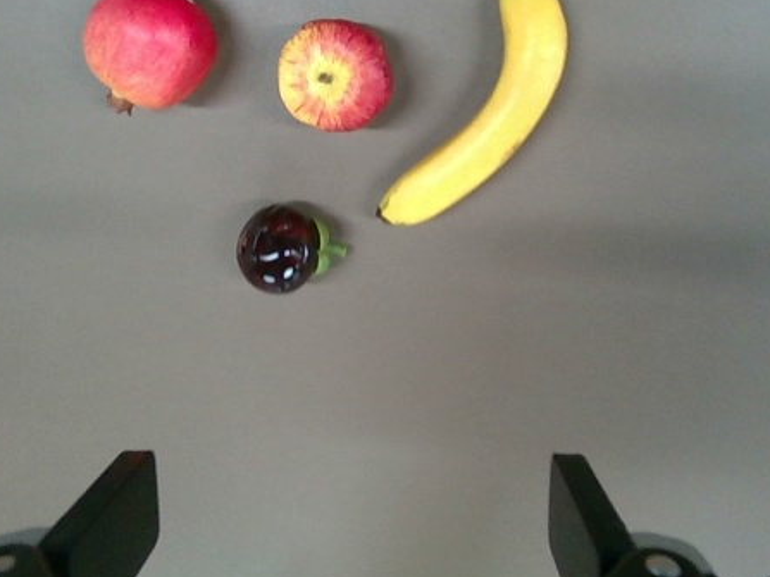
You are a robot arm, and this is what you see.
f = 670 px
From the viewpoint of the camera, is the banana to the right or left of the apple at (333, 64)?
Right.
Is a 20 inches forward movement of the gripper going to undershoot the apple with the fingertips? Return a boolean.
False
